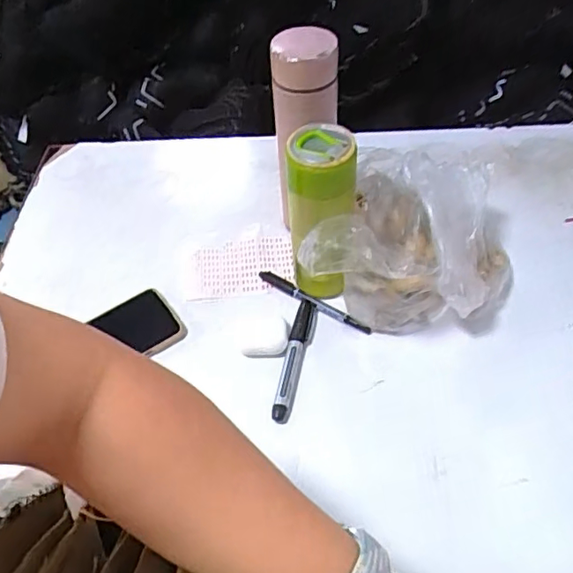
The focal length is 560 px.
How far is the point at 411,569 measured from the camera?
1.525 feet

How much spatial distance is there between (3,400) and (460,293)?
418mm

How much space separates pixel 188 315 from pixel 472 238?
31.8 centimetres

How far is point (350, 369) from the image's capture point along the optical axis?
56.6cm

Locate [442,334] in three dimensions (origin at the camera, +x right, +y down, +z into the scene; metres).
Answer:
(0.165, 0.051, 0.586)

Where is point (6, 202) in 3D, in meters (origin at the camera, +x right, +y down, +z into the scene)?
(-1.023, -0.308, 2.032)

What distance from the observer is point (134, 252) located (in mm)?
795

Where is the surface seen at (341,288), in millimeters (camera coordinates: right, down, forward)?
(61, 2, 618)

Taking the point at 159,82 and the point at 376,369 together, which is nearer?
the point at 376,369

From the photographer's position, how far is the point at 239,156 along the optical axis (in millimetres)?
798

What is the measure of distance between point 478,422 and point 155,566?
32.6 cm

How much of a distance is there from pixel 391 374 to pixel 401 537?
0.499 ft

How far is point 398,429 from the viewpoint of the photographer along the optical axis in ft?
1.739

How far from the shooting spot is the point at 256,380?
1.840 ft

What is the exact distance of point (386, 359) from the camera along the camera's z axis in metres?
0.571

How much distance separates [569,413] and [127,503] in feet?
1.372

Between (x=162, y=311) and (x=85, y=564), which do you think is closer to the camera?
(x=85, y=564)

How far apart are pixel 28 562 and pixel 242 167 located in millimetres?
574

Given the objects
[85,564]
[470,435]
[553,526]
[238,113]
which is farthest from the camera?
[238,113]

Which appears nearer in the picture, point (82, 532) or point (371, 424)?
point (82, 532)

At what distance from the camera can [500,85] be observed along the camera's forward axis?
1516mm

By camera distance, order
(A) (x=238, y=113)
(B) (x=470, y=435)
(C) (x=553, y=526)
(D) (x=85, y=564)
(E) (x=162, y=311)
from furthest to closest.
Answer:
(A) (x=238, y=113) → (E) (x=162, y=311) → (B) (x=470, y=435) → (C) (x=553, y=526) → (D) (x=85, y=564)

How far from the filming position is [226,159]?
0.798 metres
